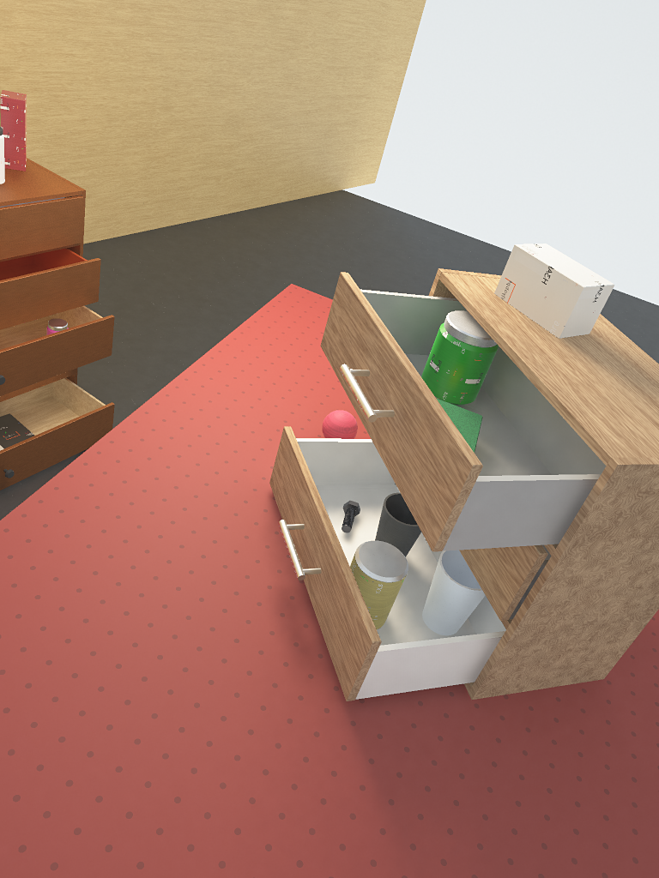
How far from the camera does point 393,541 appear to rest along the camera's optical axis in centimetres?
105.4

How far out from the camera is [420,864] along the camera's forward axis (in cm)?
76.1

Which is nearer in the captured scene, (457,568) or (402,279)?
(457,568)

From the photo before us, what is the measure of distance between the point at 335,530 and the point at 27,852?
0.594 metres

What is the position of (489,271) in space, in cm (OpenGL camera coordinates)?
(112.0, 117.4, -496.3)

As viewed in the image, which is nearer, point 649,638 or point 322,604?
point 322,604

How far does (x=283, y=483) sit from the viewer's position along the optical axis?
111.4 cm

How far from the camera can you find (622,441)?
75.5 cm

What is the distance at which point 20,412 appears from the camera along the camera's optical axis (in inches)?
98.95

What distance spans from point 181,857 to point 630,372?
75.9 centimetres

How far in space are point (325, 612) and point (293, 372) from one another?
67.8 cm

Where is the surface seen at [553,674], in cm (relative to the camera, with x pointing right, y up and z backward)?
(30.7, -32.3, -97.3)

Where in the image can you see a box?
(553,290)

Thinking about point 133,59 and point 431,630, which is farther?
point 133,59

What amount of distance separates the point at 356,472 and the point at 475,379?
32.2cm

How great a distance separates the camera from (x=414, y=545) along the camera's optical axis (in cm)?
114.4

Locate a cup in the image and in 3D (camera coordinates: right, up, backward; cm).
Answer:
(451, 595), at (16.4, -21.0, -95.2)

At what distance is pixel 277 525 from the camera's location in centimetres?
112.5

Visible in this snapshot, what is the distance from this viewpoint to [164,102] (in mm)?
3705
